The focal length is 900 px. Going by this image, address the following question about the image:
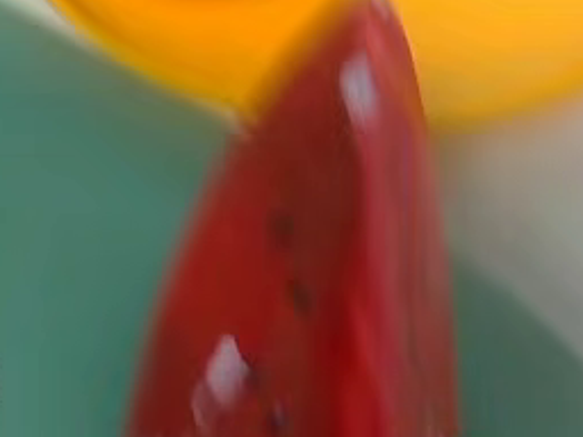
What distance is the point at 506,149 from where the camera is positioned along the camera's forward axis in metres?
0.23

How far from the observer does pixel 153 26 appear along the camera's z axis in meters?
0.23

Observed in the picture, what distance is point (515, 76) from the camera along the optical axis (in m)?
0.23

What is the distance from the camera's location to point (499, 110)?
22.2 cm

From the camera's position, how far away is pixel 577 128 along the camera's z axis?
0.751ft

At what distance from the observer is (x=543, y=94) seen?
0.23 m

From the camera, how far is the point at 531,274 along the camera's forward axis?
8.17 inches

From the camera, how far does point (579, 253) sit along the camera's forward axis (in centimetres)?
21.2
